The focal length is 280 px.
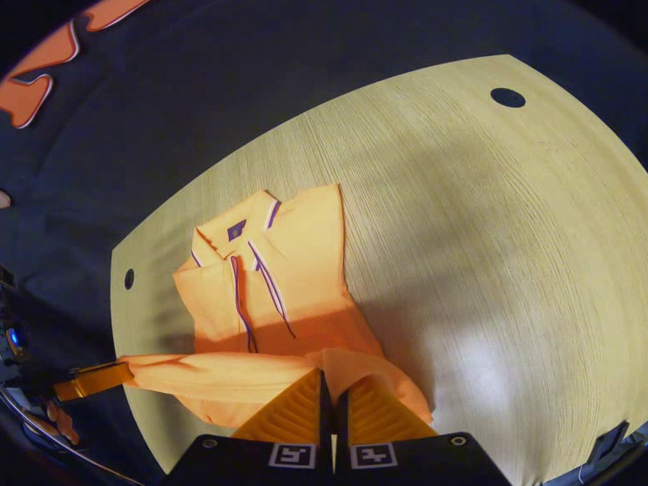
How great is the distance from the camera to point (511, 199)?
0.853ft

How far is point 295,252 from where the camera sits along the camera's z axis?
1.080ft

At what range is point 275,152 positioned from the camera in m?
0.423

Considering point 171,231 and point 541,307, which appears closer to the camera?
point 541,307

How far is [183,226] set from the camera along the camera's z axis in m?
0.462

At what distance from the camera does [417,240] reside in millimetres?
288

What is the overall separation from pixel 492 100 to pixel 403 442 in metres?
0.491

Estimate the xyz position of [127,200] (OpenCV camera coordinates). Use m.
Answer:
(-0.389, -0.103, 0.421)

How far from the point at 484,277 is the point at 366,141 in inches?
10.37

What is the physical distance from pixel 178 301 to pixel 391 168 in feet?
1.375

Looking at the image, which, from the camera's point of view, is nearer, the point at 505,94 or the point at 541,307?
the point at 541,307

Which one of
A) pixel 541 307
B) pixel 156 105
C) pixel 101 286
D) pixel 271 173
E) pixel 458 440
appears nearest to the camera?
pixel 458 440

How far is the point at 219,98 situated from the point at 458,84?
0.382 meters

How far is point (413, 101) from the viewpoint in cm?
35.8

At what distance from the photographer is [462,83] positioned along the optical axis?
0.341m

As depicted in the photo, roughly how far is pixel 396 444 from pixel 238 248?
0.343 m

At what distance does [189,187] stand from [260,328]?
36.1 centimetres

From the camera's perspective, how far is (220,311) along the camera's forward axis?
0.342 meters

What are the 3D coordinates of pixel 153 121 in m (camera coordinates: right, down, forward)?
(-0.234, -0.196, 0.279)

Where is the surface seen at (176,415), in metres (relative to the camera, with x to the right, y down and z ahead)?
(-0.264, 0.336, 0.324)

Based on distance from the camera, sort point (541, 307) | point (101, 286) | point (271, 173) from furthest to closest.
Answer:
point (101, 286), point (271, 173), point (541, 307)

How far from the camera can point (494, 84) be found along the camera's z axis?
322mm

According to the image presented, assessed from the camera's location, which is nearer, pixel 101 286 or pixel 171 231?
pixel 171 231
